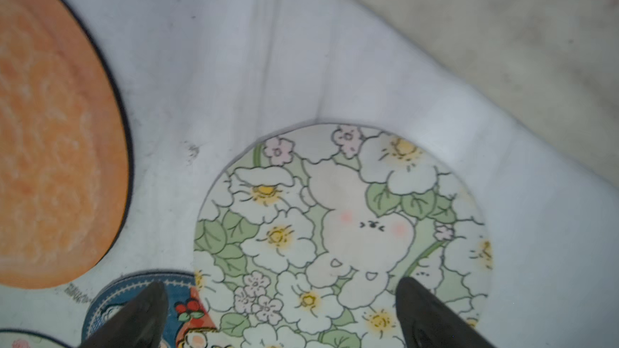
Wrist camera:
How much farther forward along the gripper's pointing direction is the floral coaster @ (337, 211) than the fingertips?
Close to 5.4 centimeters.
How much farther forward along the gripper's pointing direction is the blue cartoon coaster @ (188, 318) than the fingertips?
Close to 4.9 centimeters.
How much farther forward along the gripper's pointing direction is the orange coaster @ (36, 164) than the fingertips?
Close to 7.8 centimeters.
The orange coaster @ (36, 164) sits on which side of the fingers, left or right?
left
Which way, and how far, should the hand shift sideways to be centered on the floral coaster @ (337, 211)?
Just about 3.4 centimeters to the right.
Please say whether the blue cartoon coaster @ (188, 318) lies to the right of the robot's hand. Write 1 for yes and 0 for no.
0
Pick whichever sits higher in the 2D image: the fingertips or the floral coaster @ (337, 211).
The floral coaster @ (337, 211) is higher in the 2D image.
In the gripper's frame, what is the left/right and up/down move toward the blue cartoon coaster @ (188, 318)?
Move the gripper 7.1 centimeters to the left and 9.6 centimeters down.
